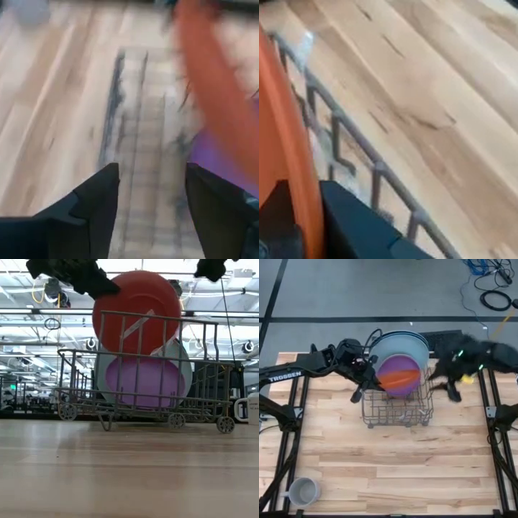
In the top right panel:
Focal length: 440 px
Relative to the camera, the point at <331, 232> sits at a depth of 82 mm.
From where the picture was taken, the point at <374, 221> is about 83 mm away.
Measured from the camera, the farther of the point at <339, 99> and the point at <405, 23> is the point at <405, 23>.
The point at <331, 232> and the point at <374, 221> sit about 8 mm from each other.
